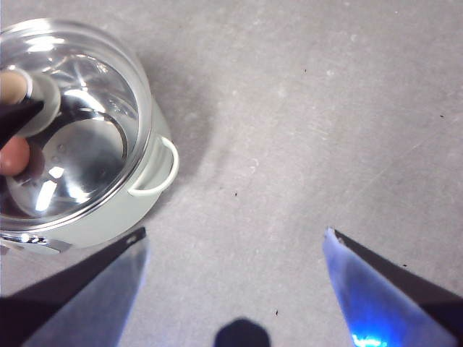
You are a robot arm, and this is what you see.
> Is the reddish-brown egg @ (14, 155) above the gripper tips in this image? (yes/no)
Yes.
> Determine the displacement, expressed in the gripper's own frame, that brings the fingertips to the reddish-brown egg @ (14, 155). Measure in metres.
The TCP reaches the reddish-brown egg @ (14, 155) after a tool-frame translation of 0.270 m to the left, 0.052 m down and 0.263 m forward.
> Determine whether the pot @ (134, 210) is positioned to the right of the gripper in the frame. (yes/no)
No.
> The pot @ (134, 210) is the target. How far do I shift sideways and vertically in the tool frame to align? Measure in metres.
Aligning the claw with the pot @ (134, 210) in the gripper frame takes 0.122 m to the left and 0.110 m down.
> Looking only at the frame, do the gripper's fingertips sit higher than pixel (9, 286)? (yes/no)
Yes.
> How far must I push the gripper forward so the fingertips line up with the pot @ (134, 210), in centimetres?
Still 23.2 cm.
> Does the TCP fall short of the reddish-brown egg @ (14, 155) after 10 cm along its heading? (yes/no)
Yes.
